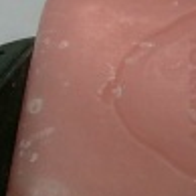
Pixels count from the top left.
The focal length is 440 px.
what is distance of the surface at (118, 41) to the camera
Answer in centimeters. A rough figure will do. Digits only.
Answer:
8
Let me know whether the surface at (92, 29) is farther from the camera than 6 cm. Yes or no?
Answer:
yes
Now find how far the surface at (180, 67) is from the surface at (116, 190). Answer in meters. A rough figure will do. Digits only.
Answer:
0.02
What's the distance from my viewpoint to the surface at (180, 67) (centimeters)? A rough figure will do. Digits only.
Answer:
8
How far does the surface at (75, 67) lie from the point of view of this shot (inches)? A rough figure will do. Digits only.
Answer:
3
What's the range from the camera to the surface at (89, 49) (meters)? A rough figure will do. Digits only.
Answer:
0.08
